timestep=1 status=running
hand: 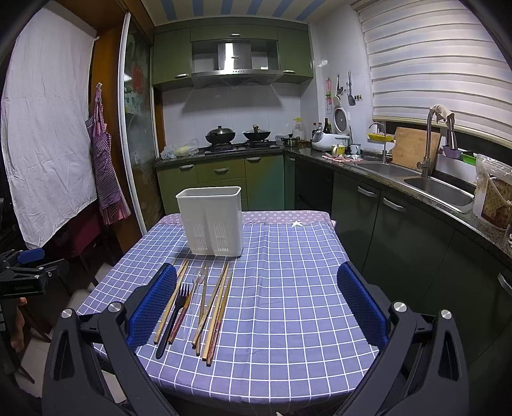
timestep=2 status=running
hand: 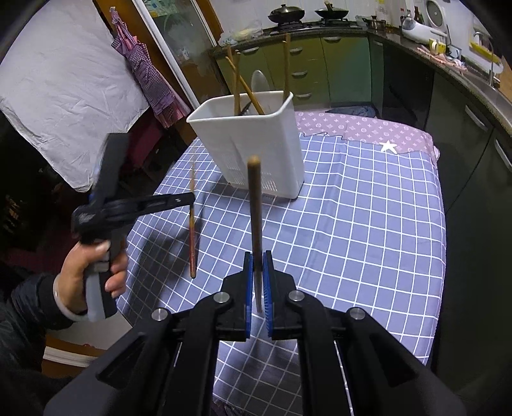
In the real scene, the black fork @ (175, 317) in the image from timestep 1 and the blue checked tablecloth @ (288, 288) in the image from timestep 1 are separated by 8.8 inches, point to point.
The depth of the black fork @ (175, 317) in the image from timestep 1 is 11.7 inches.
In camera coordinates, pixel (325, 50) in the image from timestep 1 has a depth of 59.7 inches.
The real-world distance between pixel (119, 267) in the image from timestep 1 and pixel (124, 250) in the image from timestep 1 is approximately 49.1 inches.
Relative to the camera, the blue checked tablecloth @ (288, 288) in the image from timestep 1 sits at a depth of 14.2 inches.
